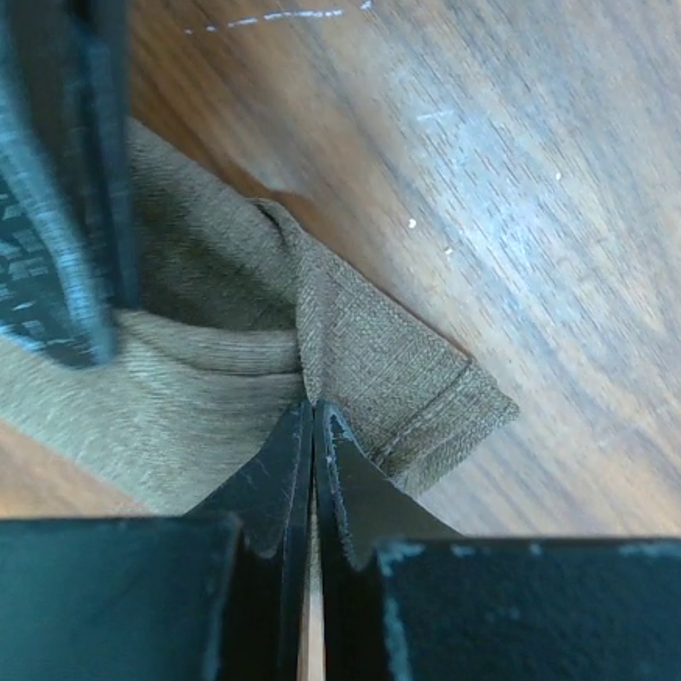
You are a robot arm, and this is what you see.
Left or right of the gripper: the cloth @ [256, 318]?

Should be left.

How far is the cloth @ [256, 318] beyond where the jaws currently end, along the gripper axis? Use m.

Approx. 0.02 meters.

